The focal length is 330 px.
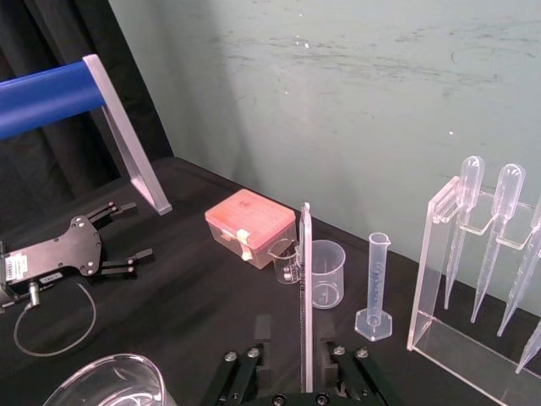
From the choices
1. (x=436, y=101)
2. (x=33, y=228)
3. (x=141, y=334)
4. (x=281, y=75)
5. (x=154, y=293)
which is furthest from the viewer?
(x=281, y=75)

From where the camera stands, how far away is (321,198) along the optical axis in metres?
0.94

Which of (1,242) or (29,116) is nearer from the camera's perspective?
(29,116)

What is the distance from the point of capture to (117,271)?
374mm

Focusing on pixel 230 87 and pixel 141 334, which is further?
pixel 230 87

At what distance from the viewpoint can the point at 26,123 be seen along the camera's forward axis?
19.01 inches

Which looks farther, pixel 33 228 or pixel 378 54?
pixel 33 228

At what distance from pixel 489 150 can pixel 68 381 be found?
0.64 meters

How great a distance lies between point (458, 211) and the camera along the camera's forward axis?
0.798 feet

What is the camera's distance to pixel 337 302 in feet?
1.32

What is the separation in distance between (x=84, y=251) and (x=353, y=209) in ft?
2.13

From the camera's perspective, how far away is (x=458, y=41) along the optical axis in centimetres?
50.2

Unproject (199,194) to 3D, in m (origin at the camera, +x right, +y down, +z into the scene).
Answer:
(-0.149, -0.028, 0.665)

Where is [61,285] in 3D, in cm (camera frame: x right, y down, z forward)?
(-32.9, 12.0, 51.1)

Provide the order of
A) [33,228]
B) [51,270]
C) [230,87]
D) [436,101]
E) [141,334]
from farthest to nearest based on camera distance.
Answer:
[230,87], [33,228], [436,101], [141,334], [51,270]

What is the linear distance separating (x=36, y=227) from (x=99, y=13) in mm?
500

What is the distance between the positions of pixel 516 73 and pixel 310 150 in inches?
18.63

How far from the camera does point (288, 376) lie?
1.134ft

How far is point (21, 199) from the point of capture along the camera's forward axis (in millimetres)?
1038

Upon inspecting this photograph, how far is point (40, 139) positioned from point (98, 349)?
811mm

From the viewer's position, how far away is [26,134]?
94.2cm

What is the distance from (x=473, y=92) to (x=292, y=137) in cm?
46.2

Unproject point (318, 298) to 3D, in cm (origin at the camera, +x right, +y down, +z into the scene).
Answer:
(5.3, 10.6, 39.4)
